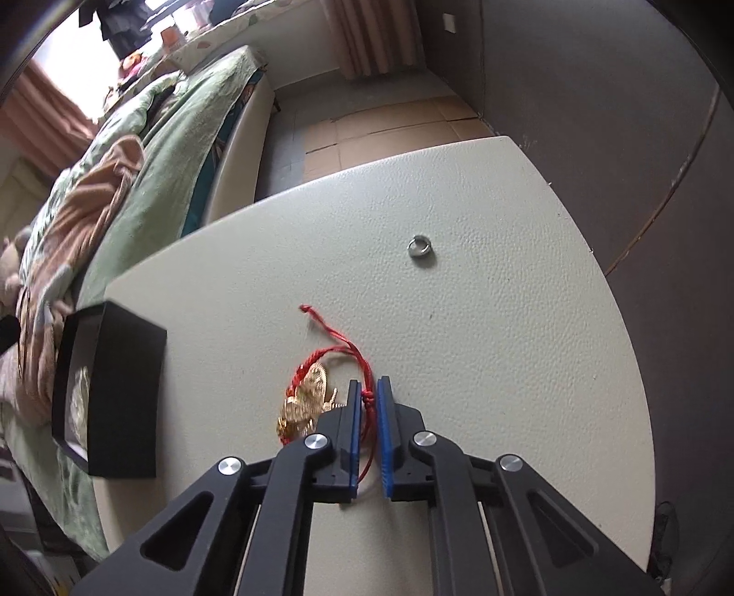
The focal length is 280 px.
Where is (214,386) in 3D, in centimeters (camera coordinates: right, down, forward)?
(-9.2, 4.4, 14.9)

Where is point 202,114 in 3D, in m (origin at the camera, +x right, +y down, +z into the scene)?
(-0.408, -0.495, 0.480)

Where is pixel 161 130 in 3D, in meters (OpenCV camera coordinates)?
(-0.505, -0.451, 0.440)

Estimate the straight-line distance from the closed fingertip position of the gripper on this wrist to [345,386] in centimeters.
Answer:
1.2

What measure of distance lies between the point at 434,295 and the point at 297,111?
146.2cm

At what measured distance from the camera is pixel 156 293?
19.4 cm

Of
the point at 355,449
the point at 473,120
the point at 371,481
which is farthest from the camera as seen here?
the point at 473,120

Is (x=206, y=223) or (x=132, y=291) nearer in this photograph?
(x=132, y=291)

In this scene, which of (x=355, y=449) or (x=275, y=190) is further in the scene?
(x=275, y=190)

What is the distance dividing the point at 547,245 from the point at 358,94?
1.40 m

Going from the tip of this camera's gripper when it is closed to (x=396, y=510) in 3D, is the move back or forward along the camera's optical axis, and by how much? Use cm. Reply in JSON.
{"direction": "back", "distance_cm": 2.4}

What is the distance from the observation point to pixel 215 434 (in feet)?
0.45

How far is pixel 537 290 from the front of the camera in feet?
0.41

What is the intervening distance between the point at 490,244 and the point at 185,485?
23.7 cm

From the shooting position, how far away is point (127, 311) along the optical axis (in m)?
0.14

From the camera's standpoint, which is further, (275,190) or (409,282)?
(275,190)

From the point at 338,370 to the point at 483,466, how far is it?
0.274ft

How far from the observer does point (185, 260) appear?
7.78 inches

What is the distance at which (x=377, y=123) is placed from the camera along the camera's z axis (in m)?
0.93

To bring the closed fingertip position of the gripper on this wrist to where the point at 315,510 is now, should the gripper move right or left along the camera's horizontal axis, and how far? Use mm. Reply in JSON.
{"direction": "left", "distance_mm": 26}

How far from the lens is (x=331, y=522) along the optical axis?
4.26 inches

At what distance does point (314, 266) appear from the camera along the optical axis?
0.532 feet

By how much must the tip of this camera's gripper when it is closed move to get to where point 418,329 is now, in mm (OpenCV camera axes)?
(24, -29, 5)

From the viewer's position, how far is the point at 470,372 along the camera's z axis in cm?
12.1

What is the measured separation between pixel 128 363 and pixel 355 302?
0.16 meters

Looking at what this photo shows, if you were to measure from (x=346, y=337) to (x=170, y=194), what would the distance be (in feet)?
1.54

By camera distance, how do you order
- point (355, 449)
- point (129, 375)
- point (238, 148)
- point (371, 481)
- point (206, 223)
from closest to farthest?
point (355, 449) → point (371, 481) → point (129, 375) → point (206, 223) → point (238, 148)
